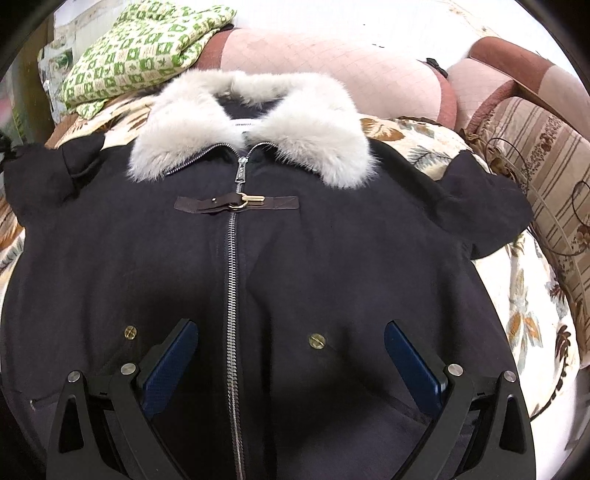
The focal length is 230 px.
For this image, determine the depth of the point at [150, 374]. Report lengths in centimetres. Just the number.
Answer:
6.4
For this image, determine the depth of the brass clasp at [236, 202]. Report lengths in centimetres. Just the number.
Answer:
21.4
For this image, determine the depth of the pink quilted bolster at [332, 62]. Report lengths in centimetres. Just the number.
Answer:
41.4
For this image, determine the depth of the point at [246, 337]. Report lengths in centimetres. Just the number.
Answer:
14.1
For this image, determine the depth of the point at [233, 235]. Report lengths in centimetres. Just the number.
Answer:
20.0
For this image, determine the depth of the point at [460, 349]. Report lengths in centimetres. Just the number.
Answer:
11.5
